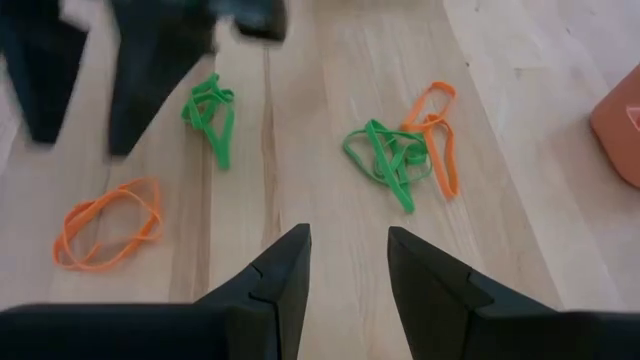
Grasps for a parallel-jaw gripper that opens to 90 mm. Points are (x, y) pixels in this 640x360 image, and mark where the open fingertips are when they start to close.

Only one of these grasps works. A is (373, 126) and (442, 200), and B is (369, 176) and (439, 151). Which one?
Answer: B

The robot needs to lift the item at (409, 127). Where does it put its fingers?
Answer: [[360, 158], [440, 152]]

